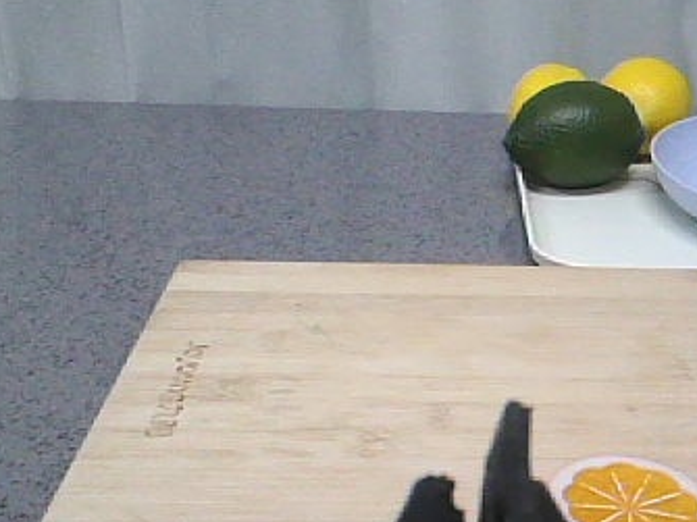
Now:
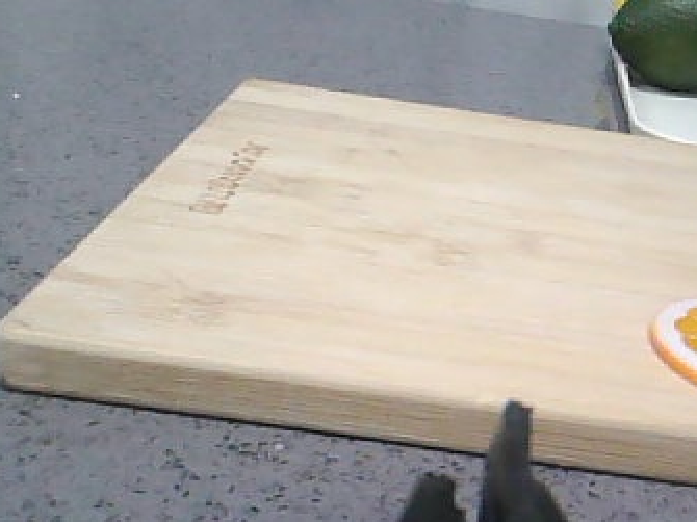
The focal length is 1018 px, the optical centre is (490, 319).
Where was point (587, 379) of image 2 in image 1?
out of view
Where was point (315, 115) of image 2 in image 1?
[245, 296]
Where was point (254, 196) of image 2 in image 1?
[201, 407]
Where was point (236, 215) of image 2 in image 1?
[186, 433]
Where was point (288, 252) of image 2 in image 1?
[234, 468]
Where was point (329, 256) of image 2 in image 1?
[270, 466]
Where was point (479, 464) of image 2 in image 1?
out of view
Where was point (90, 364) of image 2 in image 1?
out of view
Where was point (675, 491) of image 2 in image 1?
out of view
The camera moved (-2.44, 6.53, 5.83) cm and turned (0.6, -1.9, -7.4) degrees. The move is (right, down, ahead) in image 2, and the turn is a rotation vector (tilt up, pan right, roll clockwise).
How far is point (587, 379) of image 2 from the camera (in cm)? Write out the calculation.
In image 1: out of view, so can't triangulate
Depth: about 26.5 cm
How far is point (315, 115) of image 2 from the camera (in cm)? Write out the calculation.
In image 1: (245, 296)
Lens distortion: small
Without the rotation = (245, 296) rotated by (-0.6, 1.9, 7.4) degrees = (285, 278)
Shift in y = 278 - 115 = 163 px
Pixels from centre = 278 - 319 = -41 px
Depth = (focal length * move down - pixels from centre * move ahead) / shift = (1018 * 6.53 - (-41) * 5.83) / 163 = (6647.54 - (-239.03)) / 163 = 6886.57 / 163 = 42.2 cm
